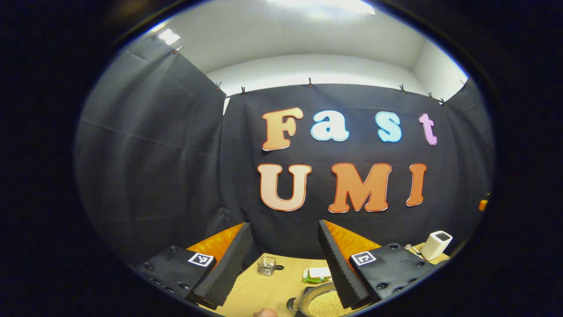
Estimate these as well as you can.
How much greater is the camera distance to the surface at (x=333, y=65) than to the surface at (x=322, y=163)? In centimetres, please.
about 56 cm
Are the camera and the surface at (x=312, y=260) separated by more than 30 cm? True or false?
true
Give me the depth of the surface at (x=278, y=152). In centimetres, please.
about 82 cm
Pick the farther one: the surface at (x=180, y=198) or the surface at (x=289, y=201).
the surface at (x=289, y=201)
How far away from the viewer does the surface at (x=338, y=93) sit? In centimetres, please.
about 82 cm
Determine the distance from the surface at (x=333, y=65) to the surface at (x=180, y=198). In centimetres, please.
about 205 cm
